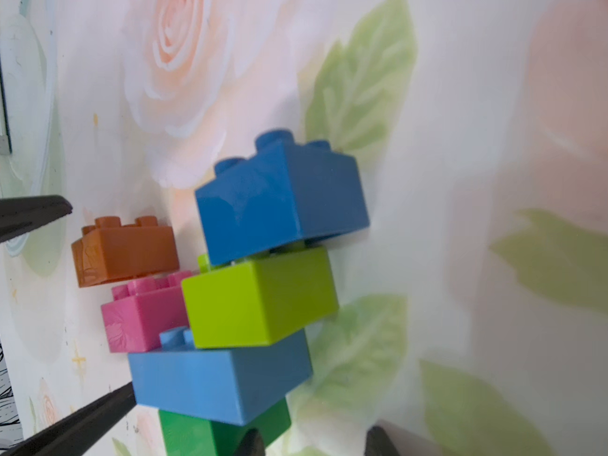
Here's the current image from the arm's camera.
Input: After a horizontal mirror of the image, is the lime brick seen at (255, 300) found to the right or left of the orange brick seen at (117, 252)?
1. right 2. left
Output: 2.
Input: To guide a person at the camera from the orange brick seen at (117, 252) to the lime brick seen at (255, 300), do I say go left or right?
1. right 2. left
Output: 1.
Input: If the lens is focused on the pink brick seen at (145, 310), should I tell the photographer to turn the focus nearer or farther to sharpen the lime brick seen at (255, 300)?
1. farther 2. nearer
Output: 2.
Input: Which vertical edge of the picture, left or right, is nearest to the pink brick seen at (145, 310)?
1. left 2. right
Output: 1.
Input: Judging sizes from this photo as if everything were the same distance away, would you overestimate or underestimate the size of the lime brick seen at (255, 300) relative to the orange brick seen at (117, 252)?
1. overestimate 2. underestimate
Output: 1.
